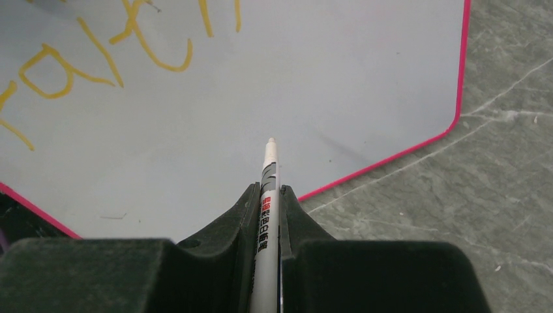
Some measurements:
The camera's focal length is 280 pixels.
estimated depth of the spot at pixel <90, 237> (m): 0.282
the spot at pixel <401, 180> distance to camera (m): 0.344
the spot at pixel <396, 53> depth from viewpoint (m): 0.246
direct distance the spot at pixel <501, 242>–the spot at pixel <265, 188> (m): 0.347
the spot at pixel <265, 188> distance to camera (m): 0.139
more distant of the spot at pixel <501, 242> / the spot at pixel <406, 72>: spot at pixel <501, 242>
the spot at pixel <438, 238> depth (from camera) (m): 0.338
